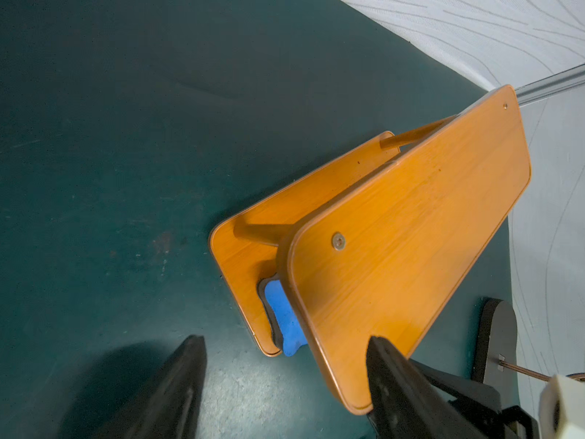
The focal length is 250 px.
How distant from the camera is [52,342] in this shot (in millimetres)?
167

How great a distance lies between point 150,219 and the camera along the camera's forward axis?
0.651 ft

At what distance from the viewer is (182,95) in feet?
0.70

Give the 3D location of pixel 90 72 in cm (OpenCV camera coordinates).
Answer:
(-15.3, -10.4, 17.9)

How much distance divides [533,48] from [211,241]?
627 millimetres

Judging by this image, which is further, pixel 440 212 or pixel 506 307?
pixel 506 307

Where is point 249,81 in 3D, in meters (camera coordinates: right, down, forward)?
(-0.044, -0.133, 0.247)

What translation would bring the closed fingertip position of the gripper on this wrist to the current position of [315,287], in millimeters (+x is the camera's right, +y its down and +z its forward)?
(12, -20, 12)

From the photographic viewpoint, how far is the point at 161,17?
20.5 centimetres

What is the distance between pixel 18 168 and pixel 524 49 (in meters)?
0.71

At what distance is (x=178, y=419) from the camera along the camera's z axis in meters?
0.07

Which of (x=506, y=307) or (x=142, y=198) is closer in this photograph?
(x=142, y=198)

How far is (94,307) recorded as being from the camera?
0.18 meters

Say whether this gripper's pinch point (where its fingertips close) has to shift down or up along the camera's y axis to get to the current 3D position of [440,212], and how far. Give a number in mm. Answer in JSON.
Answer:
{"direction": "up", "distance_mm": 52}

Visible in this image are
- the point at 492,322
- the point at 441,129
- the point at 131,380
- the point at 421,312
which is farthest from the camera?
the point at 492,322

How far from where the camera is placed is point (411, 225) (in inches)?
5.72

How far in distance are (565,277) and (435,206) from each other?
591mm

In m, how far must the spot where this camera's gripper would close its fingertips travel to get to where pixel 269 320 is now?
0.15

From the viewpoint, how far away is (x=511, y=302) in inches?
22.22

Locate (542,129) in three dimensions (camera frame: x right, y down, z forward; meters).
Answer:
(0.537, -0.182, 0.536)

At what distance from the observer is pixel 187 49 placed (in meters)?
0.22

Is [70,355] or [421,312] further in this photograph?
[70,355]

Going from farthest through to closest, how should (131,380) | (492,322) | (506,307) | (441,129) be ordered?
(506,307), (492,322), (131,380), (441,129)

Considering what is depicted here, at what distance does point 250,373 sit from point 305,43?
1.119ft

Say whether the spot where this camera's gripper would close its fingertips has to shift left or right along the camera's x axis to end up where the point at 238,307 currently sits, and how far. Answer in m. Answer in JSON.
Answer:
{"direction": "left", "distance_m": 0.049}

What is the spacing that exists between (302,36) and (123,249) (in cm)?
28.0

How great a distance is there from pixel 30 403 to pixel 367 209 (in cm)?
24.4
